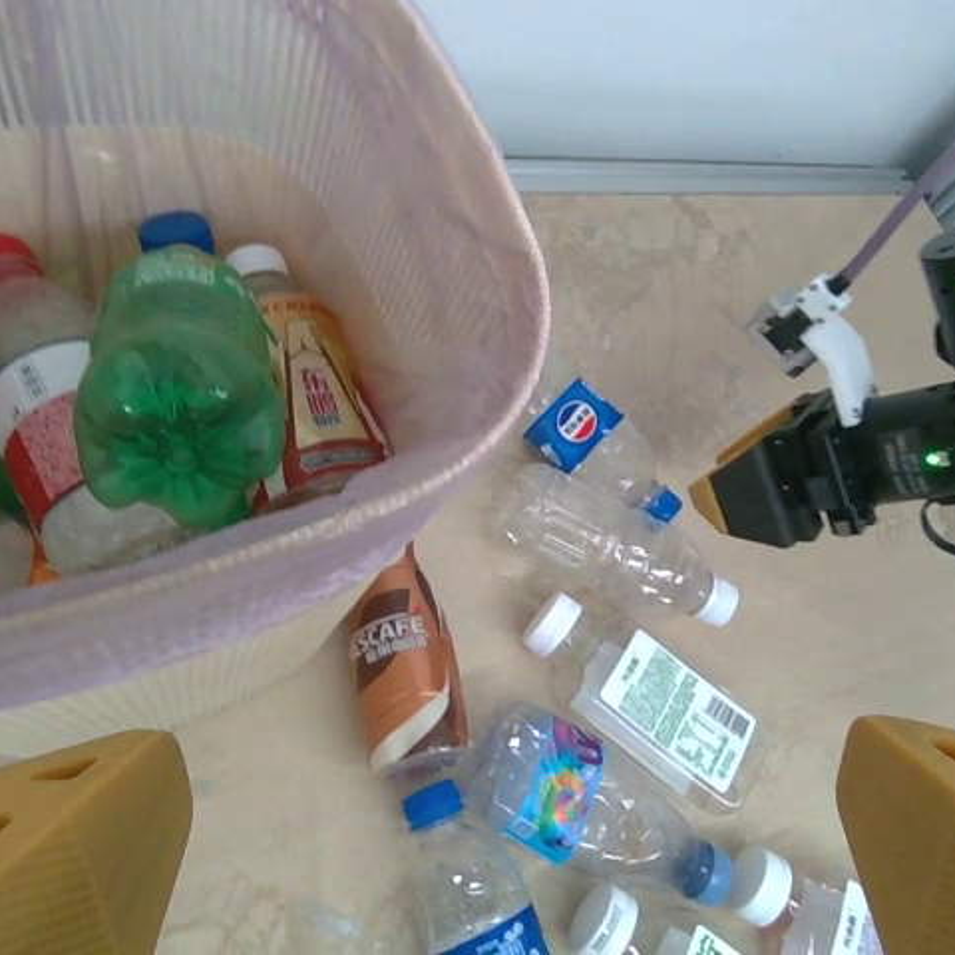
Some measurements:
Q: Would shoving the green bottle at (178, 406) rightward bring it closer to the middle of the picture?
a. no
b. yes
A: b
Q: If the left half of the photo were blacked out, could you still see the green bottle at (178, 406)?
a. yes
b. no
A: b
